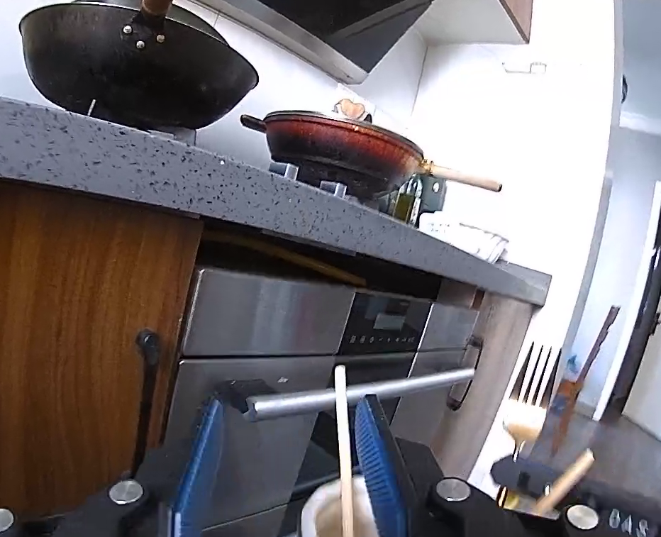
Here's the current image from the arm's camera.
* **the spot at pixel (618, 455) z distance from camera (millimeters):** 2309
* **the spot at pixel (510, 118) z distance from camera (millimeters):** 1204
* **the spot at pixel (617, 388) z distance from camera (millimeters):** 3408
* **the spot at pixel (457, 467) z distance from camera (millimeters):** 1027
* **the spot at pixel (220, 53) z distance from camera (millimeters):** 471
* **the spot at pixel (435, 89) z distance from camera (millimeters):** 1388
